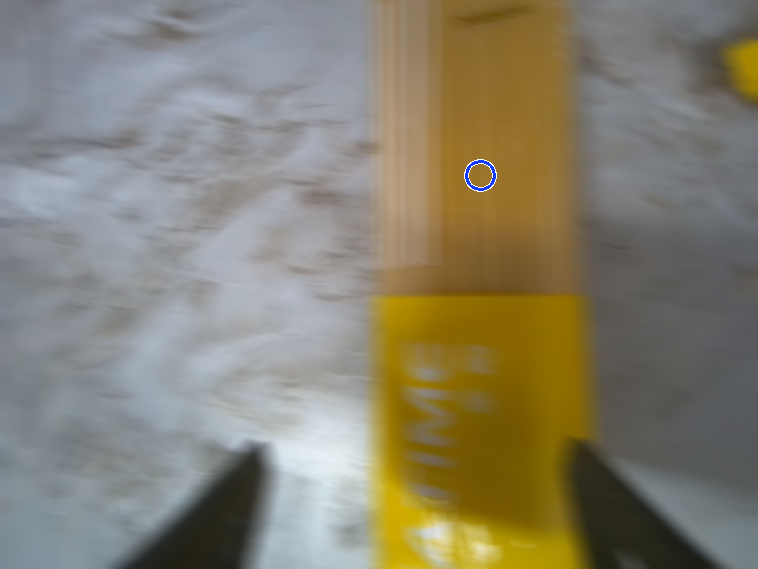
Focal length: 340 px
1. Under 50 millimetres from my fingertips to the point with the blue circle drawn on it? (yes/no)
no
